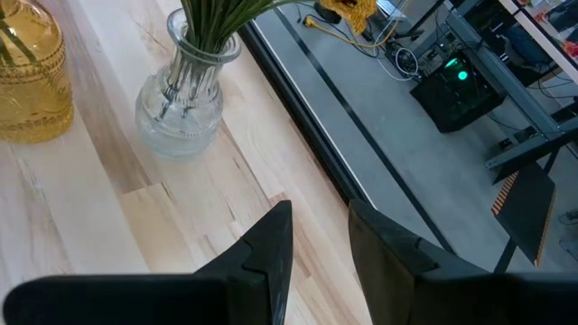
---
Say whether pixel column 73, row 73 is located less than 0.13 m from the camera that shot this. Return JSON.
{"answer": false}

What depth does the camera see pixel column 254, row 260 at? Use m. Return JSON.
{"answer_m": 0.06}

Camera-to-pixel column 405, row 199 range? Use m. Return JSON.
{"answer_m": 1.80}

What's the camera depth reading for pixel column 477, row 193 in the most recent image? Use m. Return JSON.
{"answer_m": 2.23}

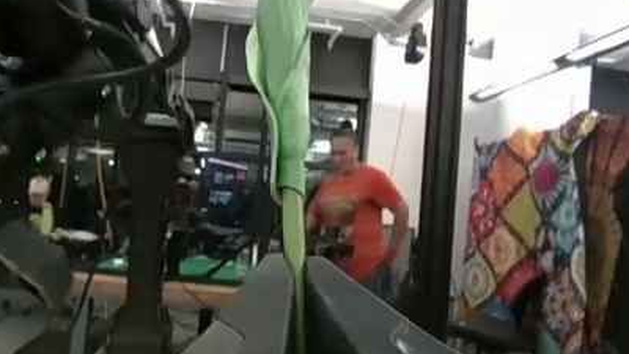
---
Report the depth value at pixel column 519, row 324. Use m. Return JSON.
{"answer_m": 2.98}

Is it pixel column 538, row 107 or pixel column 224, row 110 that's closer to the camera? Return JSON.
{"answer": "pixel column 538, row 107"}

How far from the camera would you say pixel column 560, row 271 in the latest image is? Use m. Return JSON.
{"answer_m": 2.71}

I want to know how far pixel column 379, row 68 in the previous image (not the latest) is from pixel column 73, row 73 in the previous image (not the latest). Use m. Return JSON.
{"answer_m": 2.53}

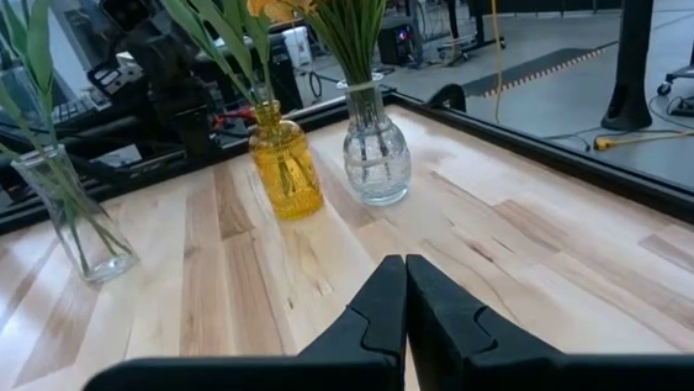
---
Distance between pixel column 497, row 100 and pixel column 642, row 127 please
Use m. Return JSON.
{"answer_m": 1.14}

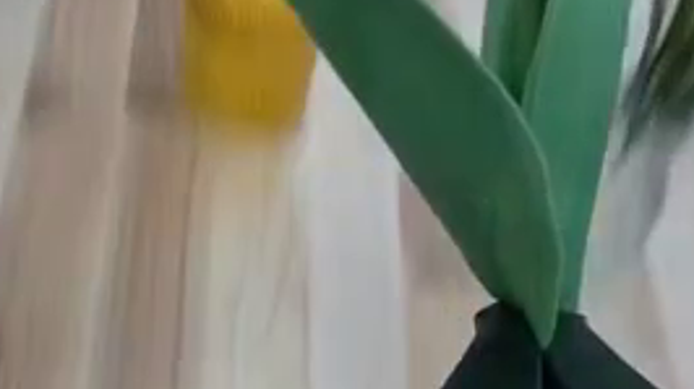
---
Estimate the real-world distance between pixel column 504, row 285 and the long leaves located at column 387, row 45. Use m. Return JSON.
{"answer_m": 0.03}

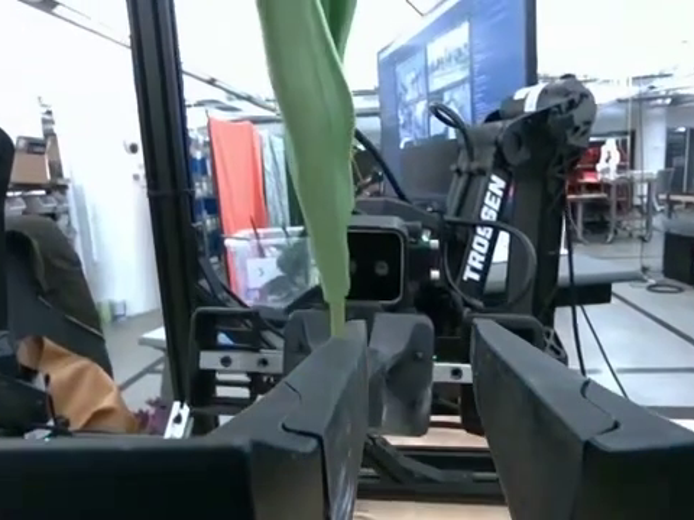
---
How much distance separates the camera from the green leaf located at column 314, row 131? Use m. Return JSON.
{"answer_m": 0.09}

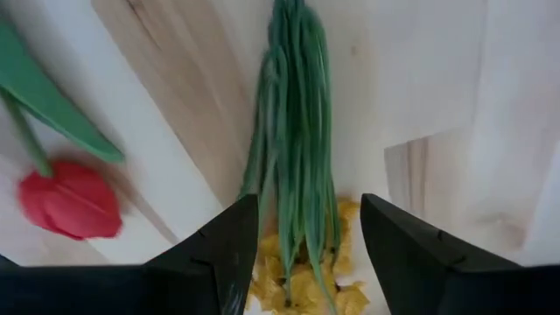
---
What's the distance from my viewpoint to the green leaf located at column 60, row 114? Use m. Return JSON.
{"answer_m": 0.11}

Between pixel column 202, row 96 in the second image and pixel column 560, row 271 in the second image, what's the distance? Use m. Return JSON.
{"answer_m": 3.50}

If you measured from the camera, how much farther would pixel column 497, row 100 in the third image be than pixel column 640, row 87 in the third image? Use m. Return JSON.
{"answer_m": 0.96}

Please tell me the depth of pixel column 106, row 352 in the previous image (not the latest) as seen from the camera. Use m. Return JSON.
{"answer_m": 1.20}

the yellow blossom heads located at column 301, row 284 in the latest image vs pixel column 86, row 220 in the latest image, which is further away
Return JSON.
{"answer": "yellow blossom heads located at column 301, row 284 in the latest image"}

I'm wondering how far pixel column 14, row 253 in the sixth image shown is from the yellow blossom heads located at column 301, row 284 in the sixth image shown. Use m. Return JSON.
{"answer_m": 0.19}

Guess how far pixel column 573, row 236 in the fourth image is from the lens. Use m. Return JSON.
{"answer_m": 0.10}

